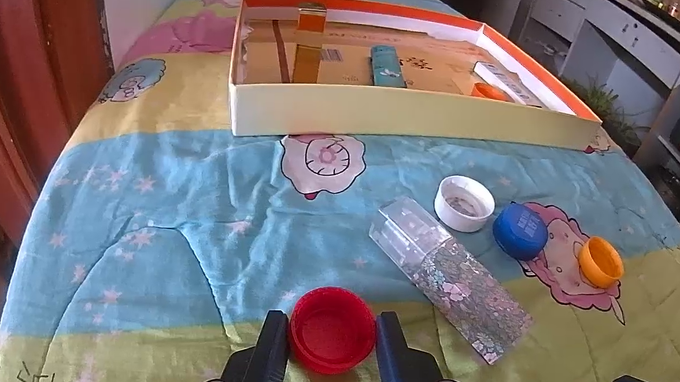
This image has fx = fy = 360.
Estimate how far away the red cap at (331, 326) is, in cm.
12.7
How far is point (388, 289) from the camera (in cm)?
14.5
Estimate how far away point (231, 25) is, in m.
0.334
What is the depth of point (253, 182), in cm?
17.5
